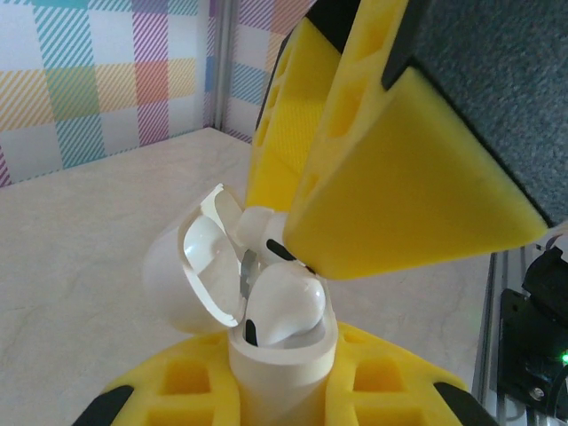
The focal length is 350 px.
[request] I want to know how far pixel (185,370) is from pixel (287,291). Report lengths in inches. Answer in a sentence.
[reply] That's roughly 1 inch.
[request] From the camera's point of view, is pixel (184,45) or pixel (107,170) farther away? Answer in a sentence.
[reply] Pixel (184,45) is more distant.
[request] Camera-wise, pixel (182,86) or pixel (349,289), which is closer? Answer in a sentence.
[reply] Pixel (349,289) is in front.
